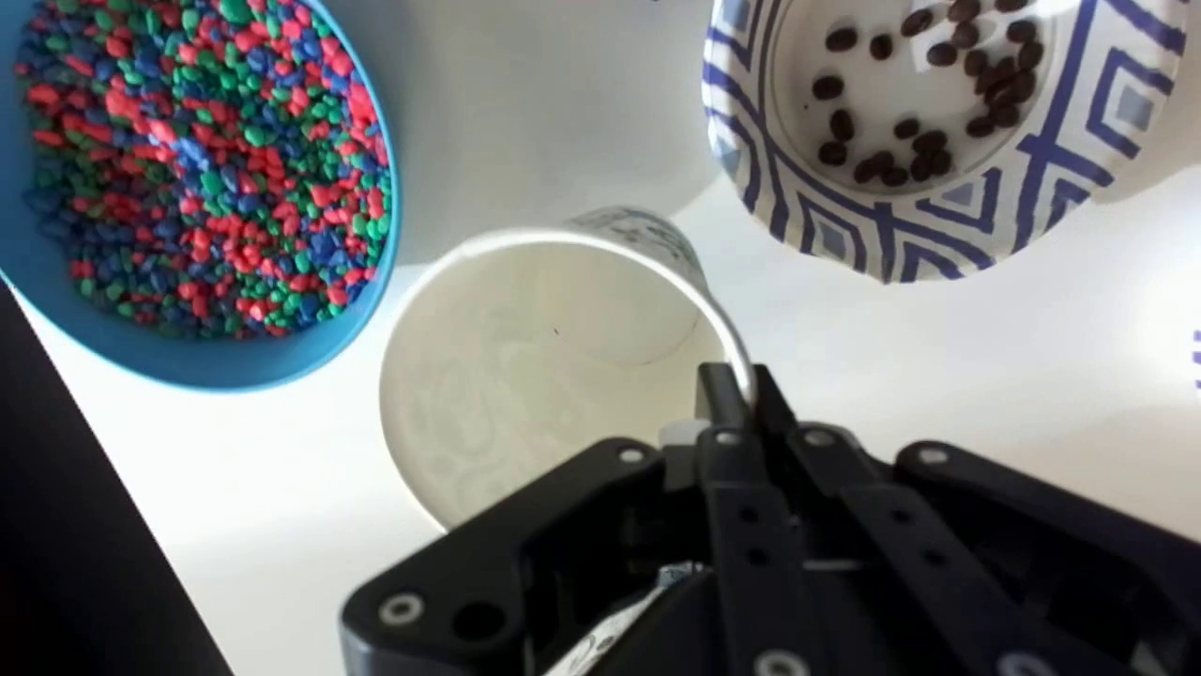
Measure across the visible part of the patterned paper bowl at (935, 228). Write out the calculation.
Actual span ~ 14.1 cm
Edges: (709, 141), (1143, 141)
Apparent span = 1143 - 709 = 434 px
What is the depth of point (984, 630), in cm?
7.4
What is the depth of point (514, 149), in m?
0.29
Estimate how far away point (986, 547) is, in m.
0.11
